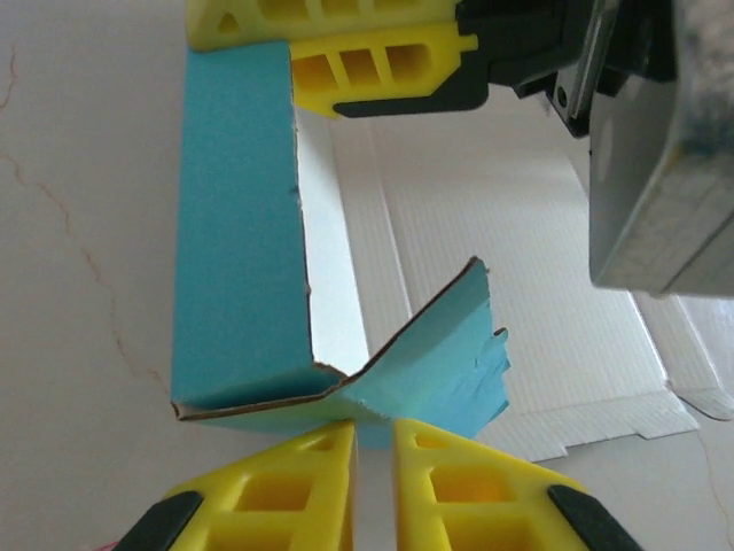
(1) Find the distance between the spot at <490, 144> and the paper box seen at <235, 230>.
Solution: I get 24 cm.
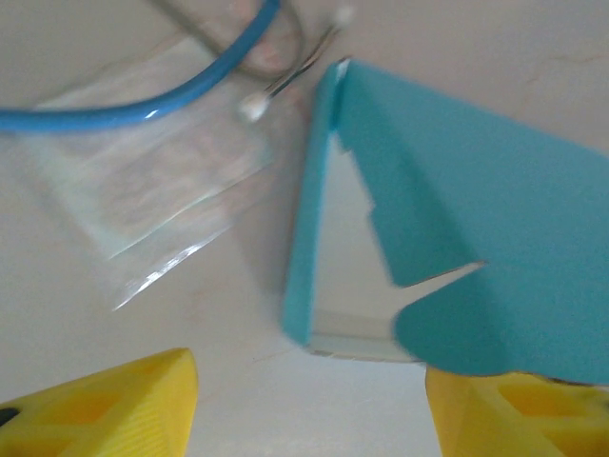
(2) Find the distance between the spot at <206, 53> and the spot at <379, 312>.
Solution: I get 16 cm.
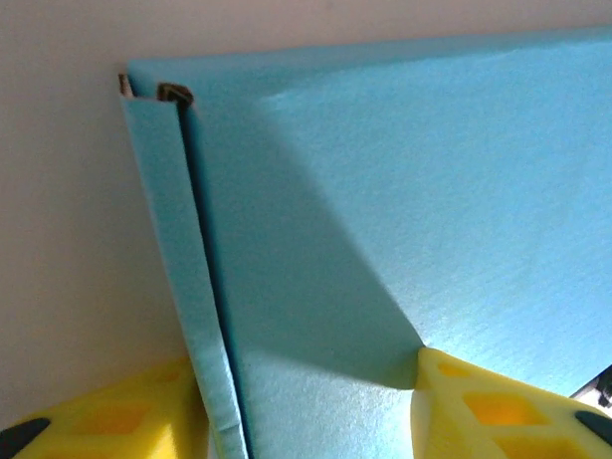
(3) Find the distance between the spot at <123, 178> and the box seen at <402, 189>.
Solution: I get 5 cm.
